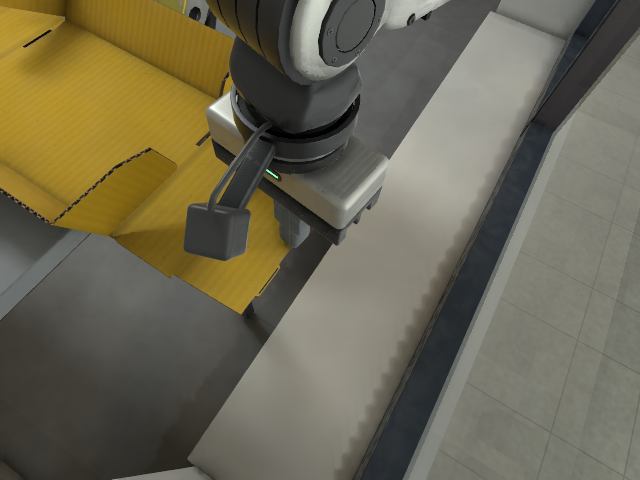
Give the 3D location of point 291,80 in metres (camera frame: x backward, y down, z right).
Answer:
(-0.167, -0.066, -0.012)

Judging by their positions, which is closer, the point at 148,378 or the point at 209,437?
the point at 209,437

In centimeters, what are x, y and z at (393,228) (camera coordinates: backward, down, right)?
(-108.7, -3.1, 19.9)

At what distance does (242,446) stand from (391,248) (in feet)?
1.906

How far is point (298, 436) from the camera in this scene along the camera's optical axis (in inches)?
33.02

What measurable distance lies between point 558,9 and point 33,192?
1765 millimetres

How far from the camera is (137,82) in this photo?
1.404ft

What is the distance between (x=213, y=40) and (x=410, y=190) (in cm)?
83.5

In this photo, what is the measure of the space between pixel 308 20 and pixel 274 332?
2.806ft

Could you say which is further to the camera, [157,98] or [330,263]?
[330,263]

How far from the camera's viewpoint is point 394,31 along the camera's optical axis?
173.4 cm

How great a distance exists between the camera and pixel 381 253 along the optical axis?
105.0 cm

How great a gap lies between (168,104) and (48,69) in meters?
0.140

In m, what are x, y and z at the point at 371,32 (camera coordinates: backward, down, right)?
(-0.165, -0.085, 0.021)

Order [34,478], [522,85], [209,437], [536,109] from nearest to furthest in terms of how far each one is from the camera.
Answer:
[209,437]
[34,478]
[536,109]
[522,85]

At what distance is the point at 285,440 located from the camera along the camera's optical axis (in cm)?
83.4

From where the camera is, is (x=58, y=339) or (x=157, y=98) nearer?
(x=157, y=98)

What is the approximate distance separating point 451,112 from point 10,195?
1.264 metres

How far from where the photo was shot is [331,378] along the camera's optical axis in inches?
35.30

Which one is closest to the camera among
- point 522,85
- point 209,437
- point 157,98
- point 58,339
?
point 157,98

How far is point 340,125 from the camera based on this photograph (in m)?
0.208

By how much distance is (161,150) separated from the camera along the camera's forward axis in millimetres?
388

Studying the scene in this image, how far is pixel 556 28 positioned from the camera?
150.4cm
